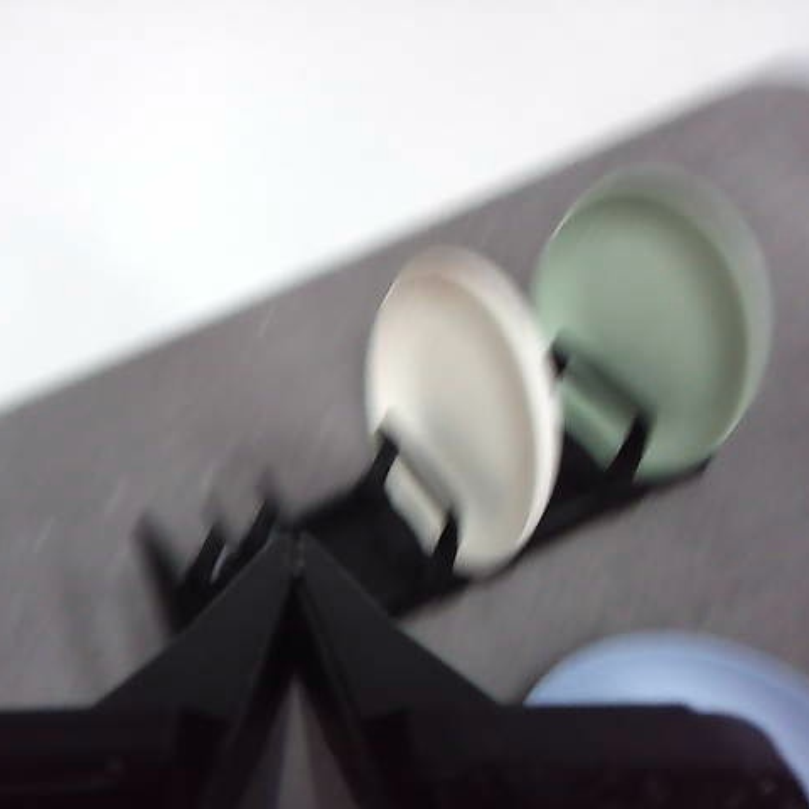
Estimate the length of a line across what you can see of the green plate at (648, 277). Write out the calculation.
True span ≈ 18.5 cm
Edges: (590, 190), (737, 419)
Span in the image = √((737 − 590)² + (419 − 190)²) = 272 px
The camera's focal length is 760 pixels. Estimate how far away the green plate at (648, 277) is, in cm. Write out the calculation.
Depth = focal length × true span / span in the image = 760 × 18.5 / 272 = 51.7 cm
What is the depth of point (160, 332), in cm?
83.5
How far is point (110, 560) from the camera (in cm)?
62.3
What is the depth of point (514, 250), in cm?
81.4
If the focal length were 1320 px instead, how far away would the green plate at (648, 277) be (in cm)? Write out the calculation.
Depth = focal length × true span / span in the image = 1320 × 18.5 / 272 = 89.8 cm
